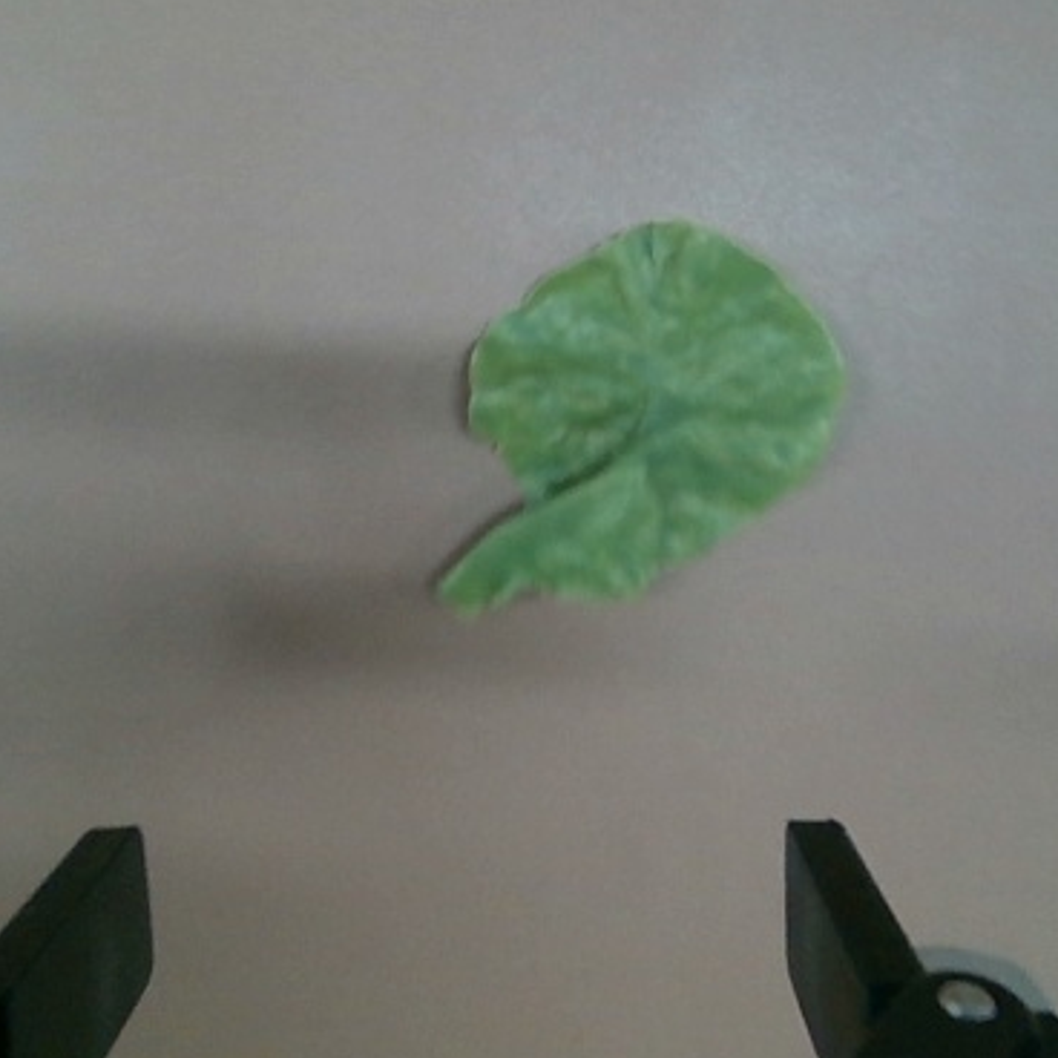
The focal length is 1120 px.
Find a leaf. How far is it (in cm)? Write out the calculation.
Position in the image: (659, 389)
Opposite edges: (521, 306), (699, 554)
Span in the image = sqrt((699 - 521)^2 + (554 - 306)^2) = 305 px
True span: about 9.8 cm
Depth = focal length * true span / span in the image = 1120 * 9.8 / 305 = 36.0 cm
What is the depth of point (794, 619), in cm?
36.3
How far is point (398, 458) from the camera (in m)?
0.360
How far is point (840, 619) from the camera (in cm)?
36.3
